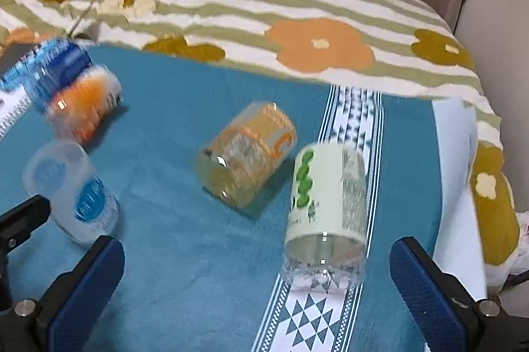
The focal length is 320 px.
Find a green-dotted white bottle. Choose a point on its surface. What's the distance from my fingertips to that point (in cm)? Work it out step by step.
Where the fingertips would meet: pixel (257, 237), depth ≈ 12.9 cm
Green-dotted white bottle: pixel (326, 211), depth ≈ 20.8 cm
Ahead = object depth − fingertip depth = 20.8 − 12.9 = 7.9 cm
Right of the fingertips ≈ 4.8 cm
Down from the fingertips ≈ 0.5 cm
Distance = √(ahead² + right² + down²) = √(7.9² + 4.8² + 0.5²) = 9.3 cm
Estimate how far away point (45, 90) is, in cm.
32.0
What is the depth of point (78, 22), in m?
0.869
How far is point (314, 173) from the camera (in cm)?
23.4
